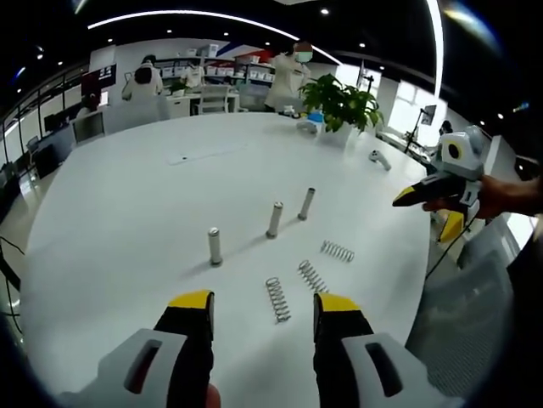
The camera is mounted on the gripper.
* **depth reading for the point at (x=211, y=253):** 19.6 cm
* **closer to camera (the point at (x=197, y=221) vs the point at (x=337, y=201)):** The point at (x=197, y=221)
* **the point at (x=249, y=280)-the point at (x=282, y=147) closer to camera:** The point at (x=249, y=280)
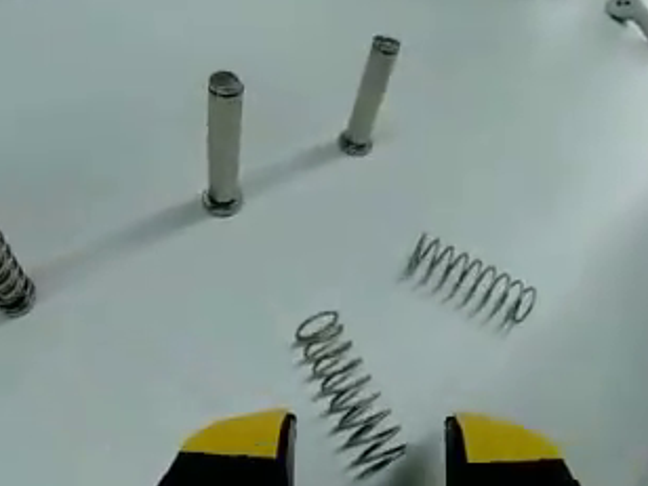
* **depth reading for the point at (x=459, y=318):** 16.4 cm
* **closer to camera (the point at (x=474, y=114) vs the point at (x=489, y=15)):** The point at (x=474, y=114)
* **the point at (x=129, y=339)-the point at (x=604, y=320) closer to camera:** The point at (x=129, y=339)
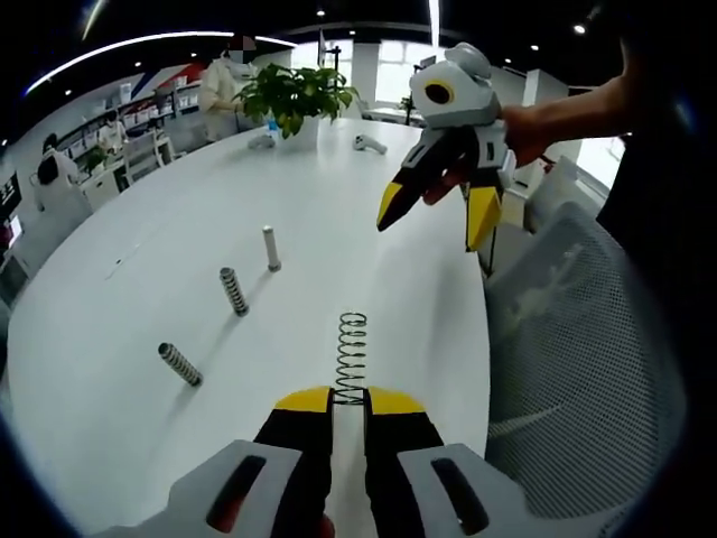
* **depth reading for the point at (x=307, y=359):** 20.4 cm
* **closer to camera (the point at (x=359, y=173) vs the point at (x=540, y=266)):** The point at (x=540, y=266)
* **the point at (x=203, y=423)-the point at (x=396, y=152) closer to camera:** The point at (x=203, y=423)
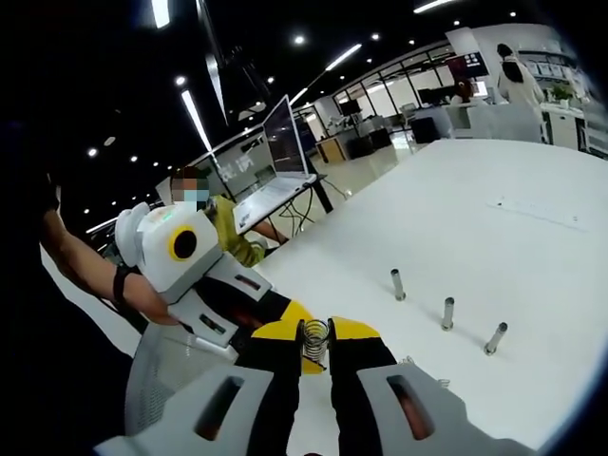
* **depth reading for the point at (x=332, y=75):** 454.7 cm
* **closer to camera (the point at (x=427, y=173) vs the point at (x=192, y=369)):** The point at (x=192, y=369)
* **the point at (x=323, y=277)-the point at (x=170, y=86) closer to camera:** The point at (x=323, y=277)
